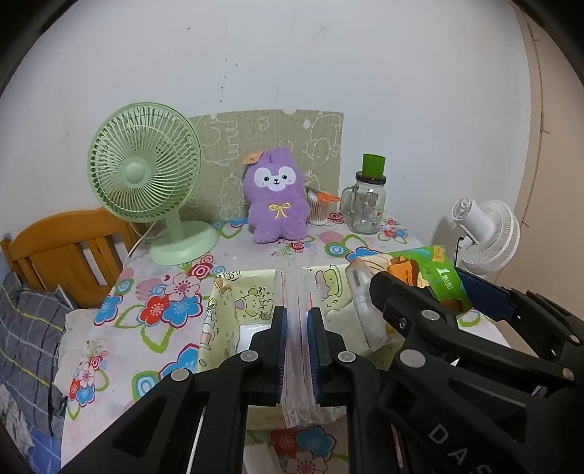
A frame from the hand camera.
Input: Range to the small cup at pixel (319, 209) (centimetres)?
Output: 53.6 cm
Input: Pick the farther one: point (279, 424) or the white fan at pixel (485, 233).
Output: The white fan at pixel (485, 233)
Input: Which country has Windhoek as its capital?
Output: Namibia
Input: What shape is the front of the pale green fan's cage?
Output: Round
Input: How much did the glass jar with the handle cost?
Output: The photo can't tell me that.
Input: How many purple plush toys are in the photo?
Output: There is one purple plush toy.
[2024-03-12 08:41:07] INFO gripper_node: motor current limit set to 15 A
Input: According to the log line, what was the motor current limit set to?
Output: The motor current limit was set to 15 A.
Input: How much farther from the viewer is the green desk fan at pixel (145, 175) than the yellow patterned fabric bin at pixel (222, 291) (centimetres)?
Output: 3.8 cm
Input: At what distance from the camera does the purple plush toy at pixel (276, 201) appear (centimetres)?
Output: 45.8 cm
